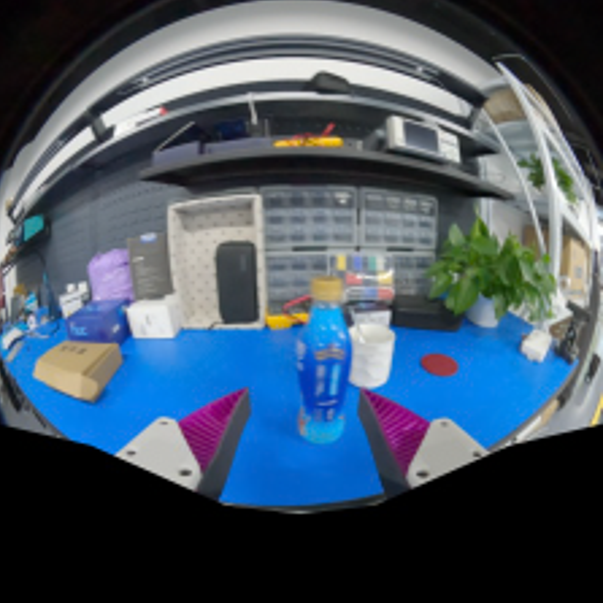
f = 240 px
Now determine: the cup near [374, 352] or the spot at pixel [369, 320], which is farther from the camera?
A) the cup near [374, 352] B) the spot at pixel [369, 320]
B) the spot at pixel [369, 320]
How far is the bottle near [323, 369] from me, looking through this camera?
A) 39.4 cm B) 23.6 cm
B) 23.6 cm
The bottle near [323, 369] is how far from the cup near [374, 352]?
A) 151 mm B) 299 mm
A) 151 mm
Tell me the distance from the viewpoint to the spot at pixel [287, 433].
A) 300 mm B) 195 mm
A) 300 mm
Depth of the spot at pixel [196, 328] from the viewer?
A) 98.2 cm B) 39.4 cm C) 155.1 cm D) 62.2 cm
D) 62.2 cm
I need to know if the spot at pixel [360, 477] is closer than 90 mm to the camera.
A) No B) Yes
A) No
